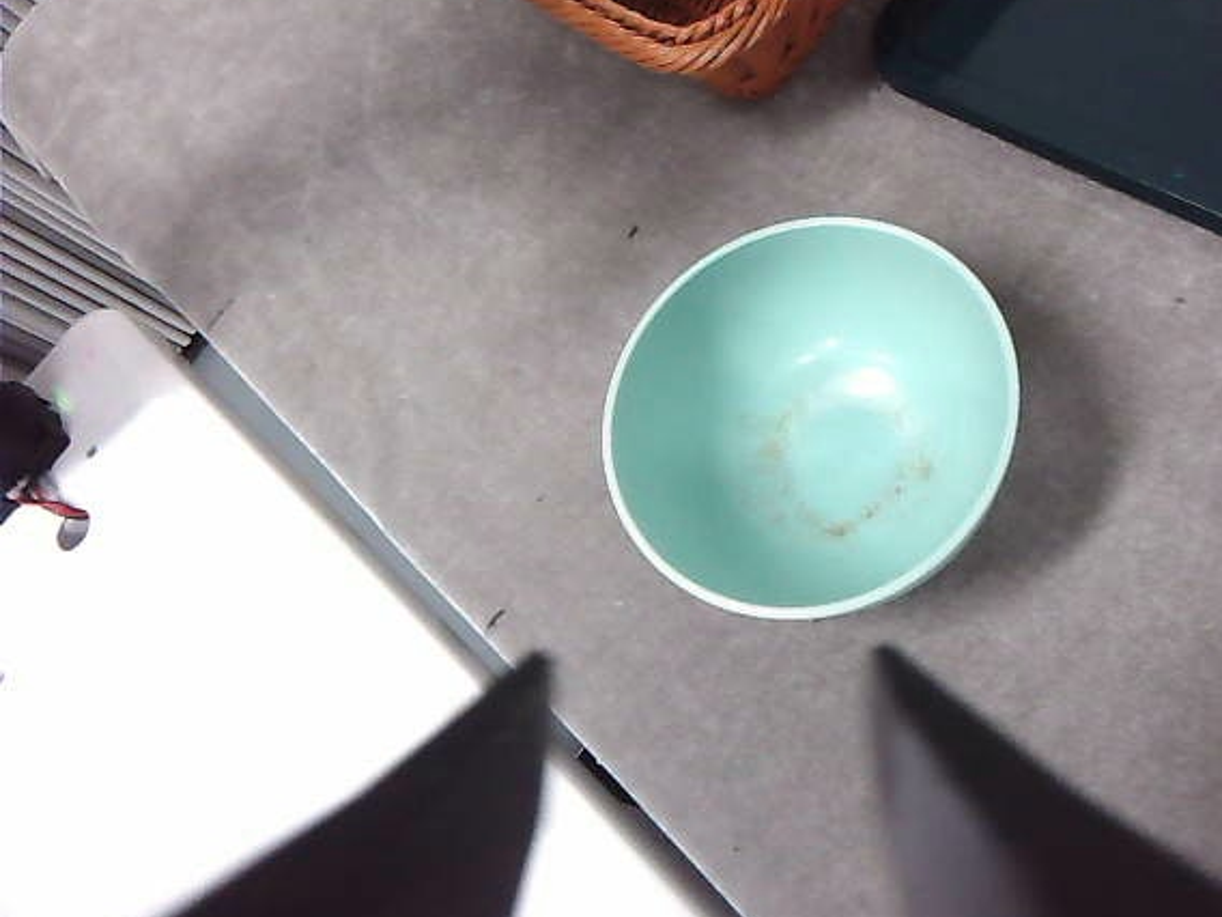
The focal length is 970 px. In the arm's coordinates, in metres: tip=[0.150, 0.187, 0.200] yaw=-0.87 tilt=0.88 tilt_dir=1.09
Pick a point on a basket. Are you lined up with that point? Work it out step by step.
Basket: pixel (743, 37)
Where the gripper would land if lowered straight down: (961, 796)
Offset right in the image ~ -0.036 m
Offset up in the image ~ 0.228 m
Image right, in the arm's axes = (cos(yaw), sin(yaw)) = (cos(-0.87), sin(-0.87)) = (0.645, -0.764)
Image up, in the arm's axes = (-sin(yaw), cos(yaw)) = (0.764, 0.645)
Move = offset right * image right + offset up * image up = -0.036 * (0.645, -0.764) + 0.228 * (0.764, 0.645) = (0.151, 0.175) m
New position = tip + move = (0.150, 0.187) + (0.151, 0.175) = (0.301, 0.362) m
Length of the move = sqrt(0.151**2 + 0.175**2) = 0.231 m
Lined up (within 0.02 m)? 0.231 >= 0.02, so no
